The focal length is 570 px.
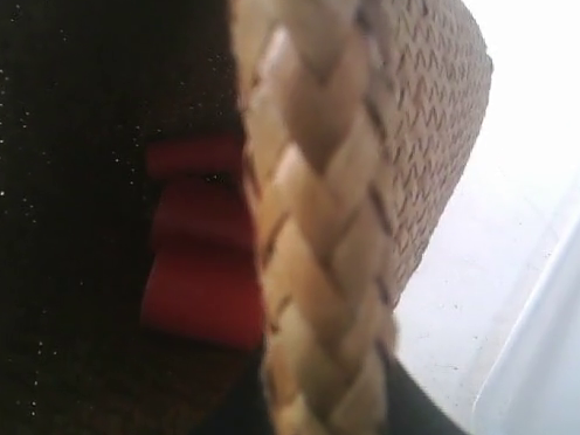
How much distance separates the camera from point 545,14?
46.9 cm

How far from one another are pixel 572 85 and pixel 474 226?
0.462 ft

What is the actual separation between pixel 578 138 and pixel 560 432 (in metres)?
0.205

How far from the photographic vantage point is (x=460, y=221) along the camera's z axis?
403mm

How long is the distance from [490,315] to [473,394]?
5.2 cm

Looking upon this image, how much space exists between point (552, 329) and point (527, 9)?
27.3cm

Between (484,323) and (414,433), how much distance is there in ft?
1.032

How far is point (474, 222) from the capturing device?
40.0 cm

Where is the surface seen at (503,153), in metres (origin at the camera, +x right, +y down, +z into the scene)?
(0.157, -0.047, 0.419)

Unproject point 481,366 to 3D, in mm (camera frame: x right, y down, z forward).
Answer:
(119, 93, 355)

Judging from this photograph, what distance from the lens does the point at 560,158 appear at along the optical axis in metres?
0.407

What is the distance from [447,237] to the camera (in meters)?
0.399

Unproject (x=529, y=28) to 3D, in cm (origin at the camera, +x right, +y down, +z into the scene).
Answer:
(19.6, -15.5, 46.6)

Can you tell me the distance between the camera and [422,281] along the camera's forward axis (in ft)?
1.273

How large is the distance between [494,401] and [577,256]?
11.1 centimetres

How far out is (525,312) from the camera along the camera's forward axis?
36.4 centimetres

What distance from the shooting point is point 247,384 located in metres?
0.092

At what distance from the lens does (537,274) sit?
0.373 metres
